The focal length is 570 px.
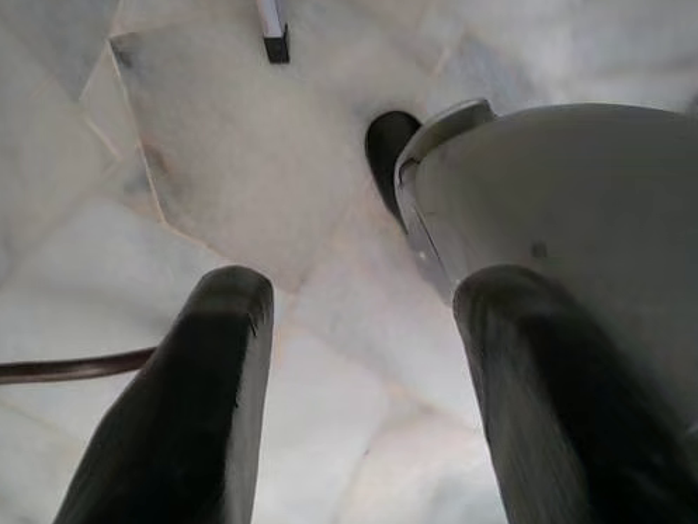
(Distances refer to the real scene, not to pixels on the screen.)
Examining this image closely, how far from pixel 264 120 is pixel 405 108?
0.487 ft

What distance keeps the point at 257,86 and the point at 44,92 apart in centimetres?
23.6

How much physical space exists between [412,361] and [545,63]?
0.34 m

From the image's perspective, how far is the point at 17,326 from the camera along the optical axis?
0.66 metres

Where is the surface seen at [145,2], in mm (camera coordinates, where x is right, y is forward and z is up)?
(-214, 592, 273)

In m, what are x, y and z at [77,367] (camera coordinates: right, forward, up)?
(-0.270, 0.564, -0.105)

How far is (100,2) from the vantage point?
59.4 centimetres

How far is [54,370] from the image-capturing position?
55.9 cm

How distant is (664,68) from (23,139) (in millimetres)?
683

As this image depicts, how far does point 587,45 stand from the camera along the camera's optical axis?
0.58 metres

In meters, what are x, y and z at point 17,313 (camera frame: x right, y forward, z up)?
(-0.385, 0.655, -0.060)

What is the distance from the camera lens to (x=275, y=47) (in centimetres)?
57.6

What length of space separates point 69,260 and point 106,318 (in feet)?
0.25

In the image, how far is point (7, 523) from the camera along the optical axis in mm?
707

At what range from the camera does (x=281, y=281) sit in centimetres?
63.2

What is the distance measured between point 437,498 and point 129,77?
57.9 centimetres

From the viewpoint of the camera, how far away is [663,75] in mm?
587

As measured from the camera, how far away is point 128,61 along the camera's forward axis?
603 mm
